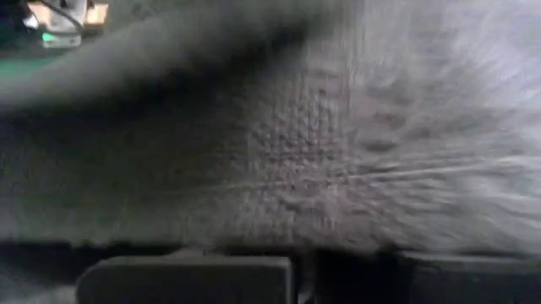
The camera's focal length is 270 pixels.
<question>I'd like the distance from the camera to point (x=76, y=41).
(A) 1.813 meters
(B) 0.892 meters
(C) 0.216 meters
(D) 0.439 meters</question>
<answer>(D)</answer>
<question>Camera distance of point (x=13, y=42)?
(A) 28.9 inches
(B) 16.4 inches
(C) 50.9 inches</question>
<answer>(B)</answer>
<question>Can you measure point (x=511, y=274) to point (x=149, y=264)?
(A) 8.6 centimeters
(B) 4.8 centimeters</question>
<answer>(B)</answer>
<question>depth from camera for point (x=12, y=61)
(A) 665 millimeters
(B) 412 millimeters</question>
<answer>(B)</answer>
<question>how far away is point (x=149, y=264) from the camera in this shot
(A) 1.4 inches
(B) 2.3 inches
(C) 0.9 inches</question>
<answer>(A)</answer>
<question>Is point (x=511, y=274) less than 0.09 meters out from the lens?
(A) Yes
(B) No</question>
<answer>(A)</answer>
